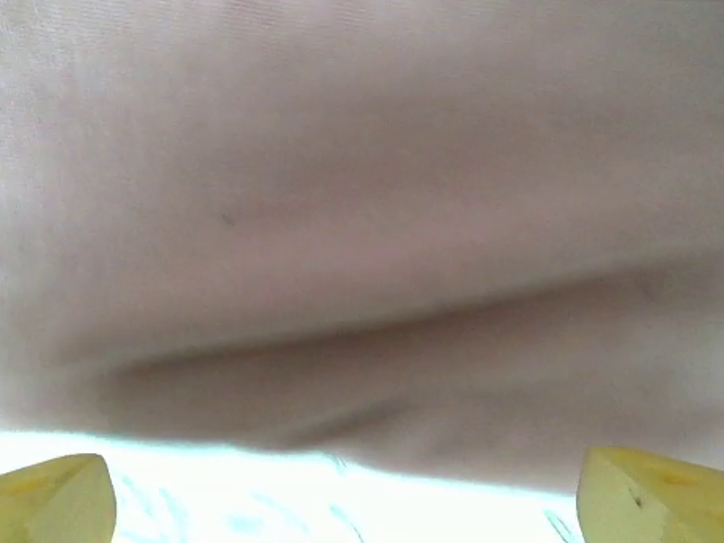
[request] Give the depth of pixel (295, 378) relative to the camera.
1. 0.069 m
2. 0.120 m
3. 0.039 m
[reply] 2
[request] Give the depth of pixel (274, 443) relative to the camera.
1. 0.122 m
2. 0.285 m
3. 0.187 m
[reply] 1
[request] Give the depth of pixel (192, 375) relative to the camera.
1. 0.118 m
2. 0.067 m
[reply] 1
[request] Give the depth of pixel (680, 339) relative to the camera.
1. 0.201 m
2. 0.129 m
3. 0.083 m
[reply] 2
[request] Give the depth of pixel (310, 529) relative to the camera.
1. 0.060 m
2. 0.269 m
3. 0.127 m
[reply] 3
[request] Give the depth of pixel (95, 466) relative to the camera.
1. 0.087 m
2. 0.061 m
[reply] 1
